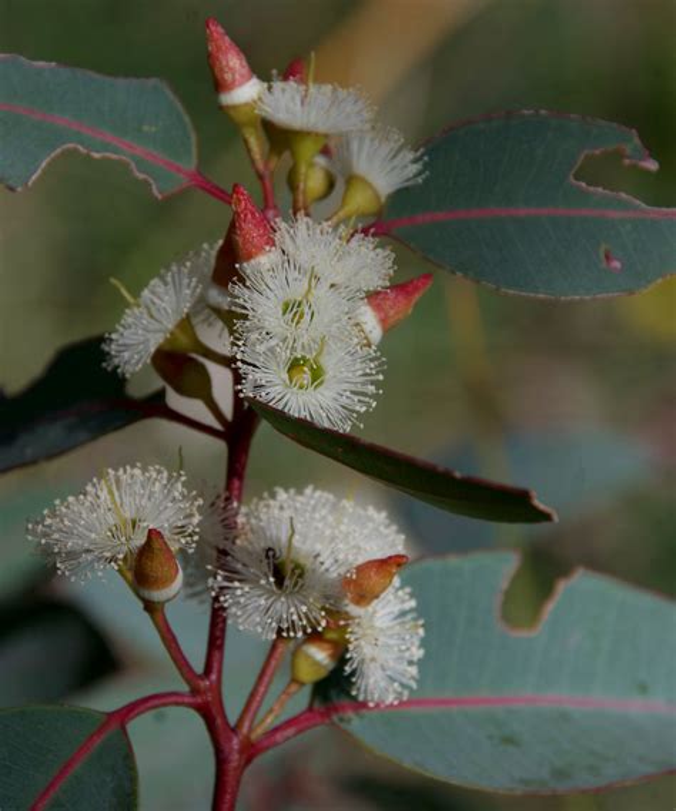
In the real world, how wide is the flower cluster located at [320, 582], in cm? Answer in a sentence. The span of the flower cluster located at [320, 582] from edge to edge is 2.4 cm.
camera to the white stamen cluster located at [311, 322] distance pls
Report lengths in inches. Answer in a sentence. In camera coordinates, the white stamen cluster located at [311, 322] has a depth of 9.2 in.
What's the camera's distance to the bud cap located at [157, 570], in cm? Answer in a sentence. Relative to the camera, the bud cap located at [157, 570] sits at a depth of 23.7 cm.
